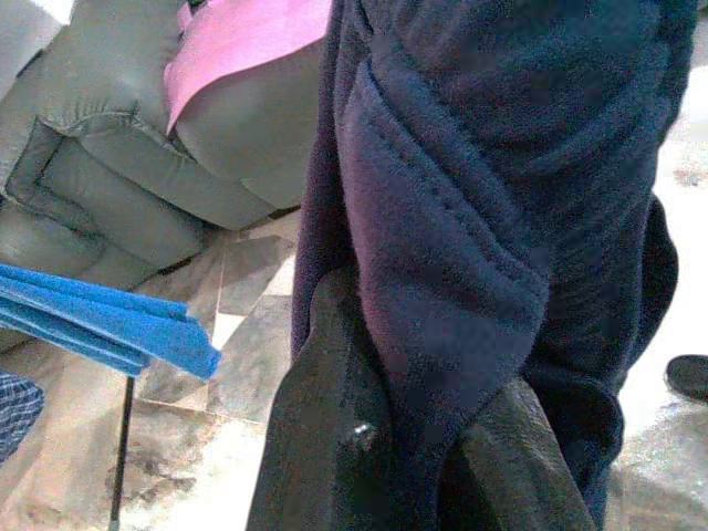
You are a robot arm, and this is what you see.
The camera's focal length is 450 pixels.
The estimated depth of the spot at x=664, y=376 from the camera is 0.651 m.
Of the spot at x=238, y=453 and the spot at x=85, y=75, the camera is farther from the spot at x=238, y=453.
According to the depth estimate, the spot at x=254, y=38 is 0.774 m from the camera.
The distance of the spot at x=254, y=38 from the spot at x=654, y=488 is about 0.927 m.
